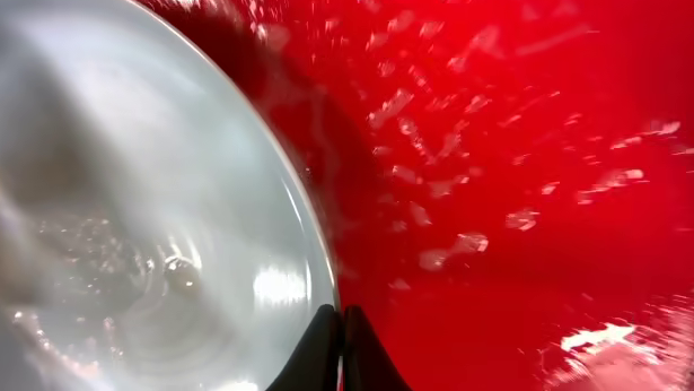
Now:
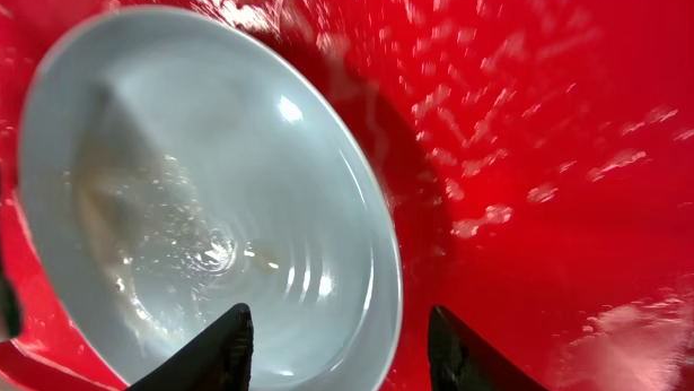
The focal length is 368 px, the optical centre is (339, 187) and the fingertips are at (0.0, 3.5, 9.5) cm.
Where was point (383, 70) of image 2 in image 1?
[330, 70]
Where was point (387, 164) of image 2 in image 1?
[338, 184]
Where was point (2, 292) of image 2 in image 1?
out of view
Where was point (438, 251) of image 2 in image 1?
[401, 284]
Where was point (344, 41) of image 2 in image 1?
[283, 33]
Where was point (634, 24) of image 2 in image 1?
[627, 18]
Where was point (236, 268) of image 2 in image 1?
[154, 292]
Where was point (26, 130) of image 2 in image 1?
out of view
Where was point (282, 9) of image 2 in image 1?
out of view
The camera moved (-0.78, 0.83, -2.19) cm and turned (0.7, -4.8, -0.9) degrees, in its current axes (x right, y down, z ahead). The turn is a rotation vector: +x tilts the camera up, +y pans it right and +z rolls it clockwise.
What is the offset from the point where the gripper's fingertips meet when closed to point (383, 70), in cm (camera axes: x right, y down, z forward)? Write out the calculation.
Match in image 1: (330, 70)
Lens distortion: small
With the camera's turn undone = (330, 70) rotated by (-0.7, 4.8, 0.9) degrees = (363, 75)
Disparity in x = 363 - 383 = -20 px
Pixels from centre = 363 - 339 = 24 px
Depth = (focal length * move right - pixels from centre * move ahead) / disparity = (368 * (-0.78) - 24 * (-2.19)) / (-20) = (-287.04 - (-52.56)) / (-20) = -234.48 / (-20) = 11.7 cm
Right of the camera = (x - centre x) * depth / focal length = (383 - 339) * 11.7 / 368 = 1.4 cm
Down from the camera = (y - centre y) * depth / focal length = (70 - 187) * 11.7 / 368 = -3.7 cm
From the fingertips = (right, down, depth) - fingertips = (1.4, -3.7, 11.7) - (0.0, 3.5, 9.5) = (1.4, -7.2, 2.2) cm
Between the fingers? no
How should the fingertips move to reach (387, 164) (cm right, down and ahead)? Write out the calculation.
Match in image 1: (338, 184)
Lens distortion: small
With the camera's turn undone = (338, 184) rotated by (-0.7, 4.8, 0.9) degrees = (369, 189)
Disparity in y = 189 - 164 = 25 px
Pixels from centre = 189 - 187 = 2 px
Depth = (focal length * move down - pixels from centre * move ahead) / disparity = (368 * 0.83 - 2 * (-2.19)) / 25 = (305.44 - (-4.38)) / 25 = 309.82 / 25 = 12.4 cm
Right of the camera = (x - centre x) * depth / focal length = (387 - 339) * 12.4 / 368 = 1.6 cm
Down from the camera = (y - centre y) * depth / focal length = (164 - 187) * 12.4 / 368 = -0.8 cm
From the fingertips = (right, down, depth) - fingertips = (1.6, -0.8, 12.4) - (0.0, 3.5, 9.5) = (1.6, -4.3, 2.9) cm
Between the fingers? no
